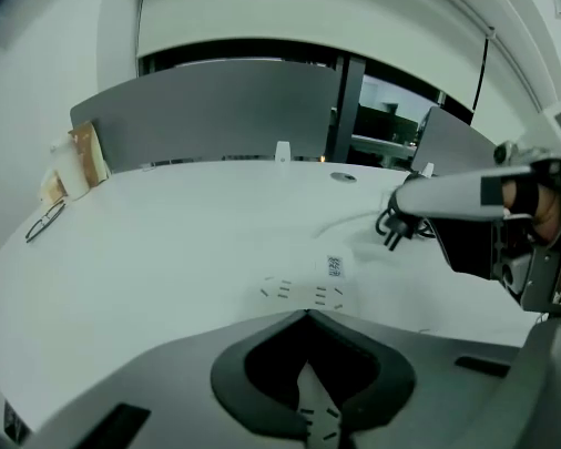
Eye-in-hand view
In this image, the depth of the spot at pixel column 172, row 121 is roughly 37 cm.
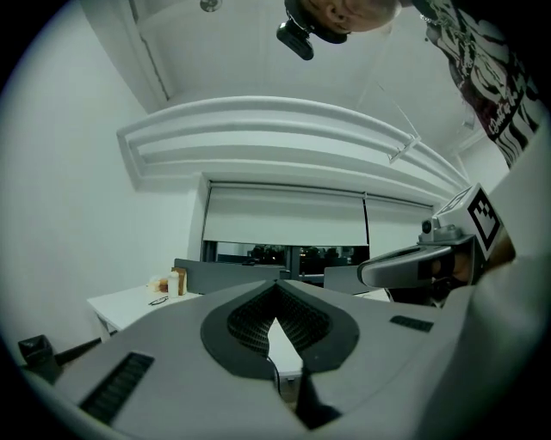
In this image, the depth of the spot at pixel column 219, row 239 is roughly 118 cm.
